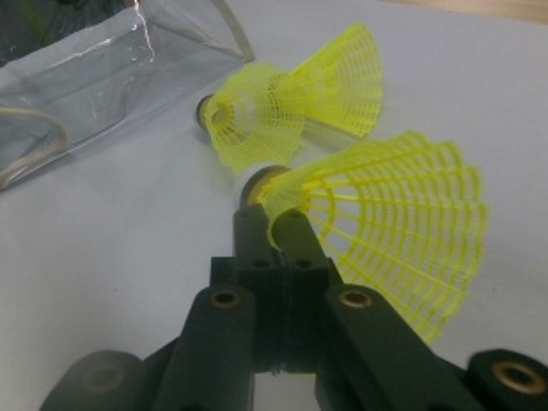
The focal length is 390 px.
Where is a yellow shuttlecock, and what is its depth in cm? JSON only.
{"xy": [256, 110], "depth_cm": 26.0}
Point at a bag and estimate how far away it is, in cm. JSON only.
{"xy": [139, 45], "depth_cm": 42.9}
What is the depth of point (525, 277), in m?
0.160
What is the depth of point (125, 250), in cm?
21.9
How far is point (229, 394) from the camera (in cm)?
5.0
